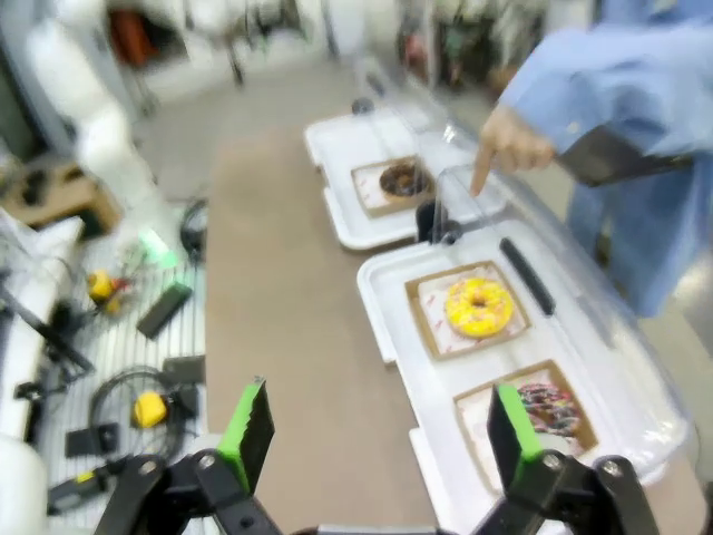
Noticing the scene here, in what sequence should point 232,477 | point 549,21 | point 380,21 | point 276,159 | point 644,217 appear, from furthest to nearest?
point 380,21
point 549,21
point 276,159
point 644,217
point 232,477

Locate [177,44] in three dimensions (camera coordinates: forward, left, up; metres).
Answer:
(3.294, 1.786, 2.308)

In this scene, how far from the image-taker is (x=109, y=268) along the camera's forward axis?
3.123ft

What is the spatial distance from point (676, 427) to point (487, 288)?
324 millimetres

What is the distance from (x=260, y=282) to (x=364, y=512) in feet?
1.312

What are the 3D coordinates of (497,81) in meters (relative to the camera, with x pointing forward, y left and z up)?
(2.822, -1.104, 1.534)

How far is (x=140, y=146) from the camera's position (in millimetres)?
3024

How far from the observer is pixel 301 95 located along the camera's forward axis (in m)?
3.108

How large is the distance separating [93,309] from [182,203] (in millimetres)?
424

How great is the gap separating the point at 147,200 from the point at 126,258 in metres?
0.160

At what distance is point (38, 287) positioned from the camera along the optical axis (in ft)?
2.858

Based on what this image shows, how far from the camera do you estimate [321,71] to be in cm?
339.9

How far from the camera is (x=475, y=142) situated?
22.29 inches

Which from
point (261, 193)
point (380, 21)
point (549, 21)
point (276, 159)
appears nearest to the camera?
point (261, 193)

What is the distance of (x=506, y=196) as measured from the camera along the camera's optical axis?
464 mm

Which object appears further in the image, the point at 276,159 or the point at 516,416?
the point at 276,159

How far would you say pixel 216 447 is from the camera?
0.347 feet

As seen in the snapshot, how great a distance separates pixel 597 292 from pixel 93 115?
934 mm

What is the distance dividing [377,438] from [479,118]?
257.2 cm

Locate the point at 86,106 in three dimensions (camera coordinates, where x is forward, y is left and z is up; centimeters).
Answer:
(65.8, 56.3, 35.3)

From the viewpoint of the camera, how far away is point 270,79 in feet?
11.367

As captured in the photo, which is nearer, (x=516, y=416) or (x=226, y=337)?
(x=516, y=416)

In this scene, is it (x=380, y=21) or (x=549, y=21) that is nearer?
(x=549, y=21)
